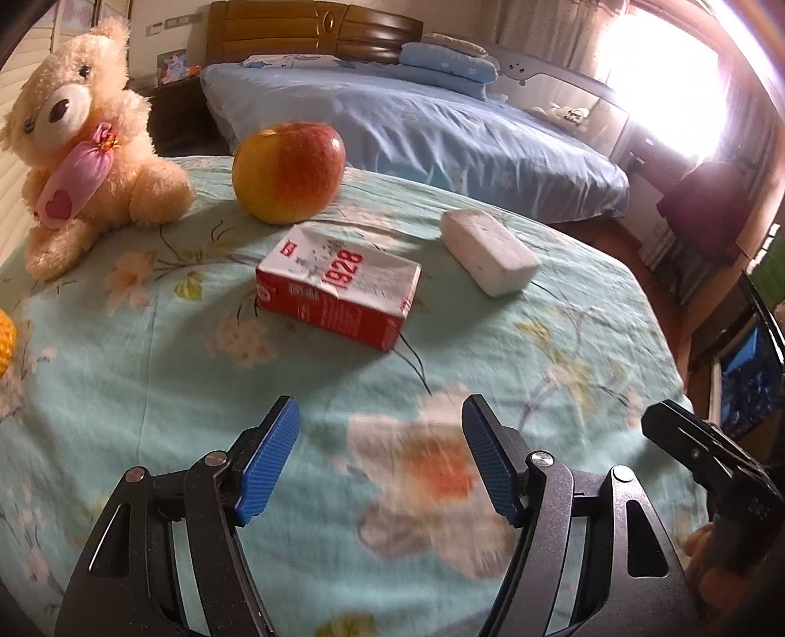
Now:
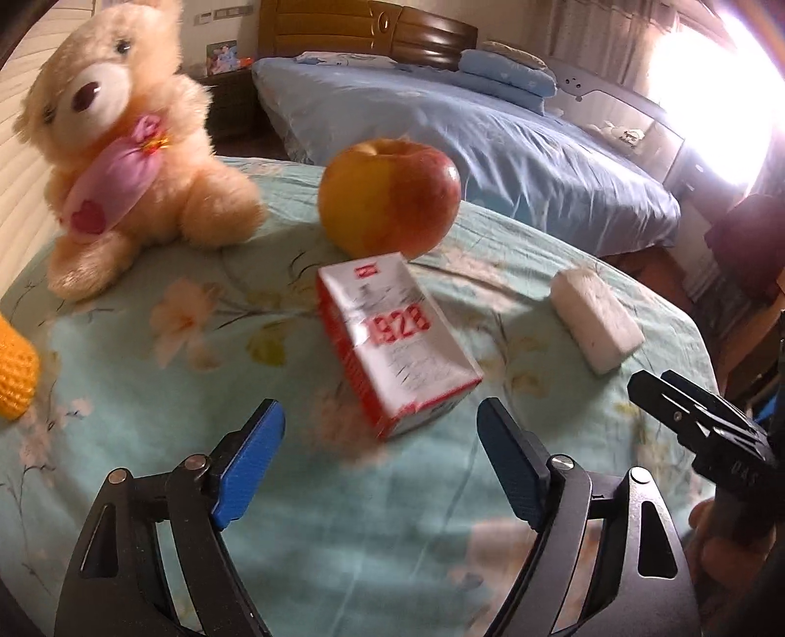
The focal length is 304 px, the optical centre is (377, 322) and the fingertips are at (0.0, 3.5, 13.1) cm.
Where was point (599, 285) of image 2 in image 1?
[489, 221]
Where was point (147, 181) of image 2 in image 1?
[103, 173]
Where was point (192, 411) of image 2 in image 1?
[131, 339]
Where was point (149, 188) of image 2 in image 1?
[104, 180]
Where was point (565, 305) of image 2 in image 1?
[453, 239]
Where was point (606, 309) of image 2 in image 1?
[492, 238]
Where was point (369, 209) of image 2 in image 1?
[263, 177]
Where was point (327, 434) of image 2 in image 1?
[226, 342]
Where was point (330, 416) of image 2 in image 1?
[231, 329]
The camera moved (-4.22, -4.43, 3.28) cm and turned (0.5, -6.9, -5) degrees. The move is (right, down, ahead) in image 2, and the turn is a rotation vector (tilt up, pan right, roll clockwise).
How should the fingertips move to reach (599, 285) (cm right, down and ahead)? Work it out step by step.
In image 1: (489, 221)
Lens distortion: too large to triangulate
Depth by eye: about 18.5 cm
Right of the camera: about 16.9 cm
Down from the camera: about -2.8 cm
From the fingertips = (right, down, depth) - fingertips = (16.9, -2.8, 18.5) - (0.0, 3.5, 13.1) = (16.9, -6.3, 5.4) cm
Would closing now pinch that exact spot? no
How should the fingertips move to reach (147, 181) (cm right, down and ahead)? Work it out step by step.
In image 1: (103, 173)
Lens distortion: too large to triangulate
Depth by eye: about 12.7 cm
Right of the camera: about -13.7 cm
Down from the camera: about -8.4 cm
From the fingertips = (right, down, depth) - fingertips = (-13.7, -8.4, 12.7) - (0.0, 3.5, 13.1) = (-13.7, -11.9, -0.4) cm
Would closing now pinch that exact spot? no
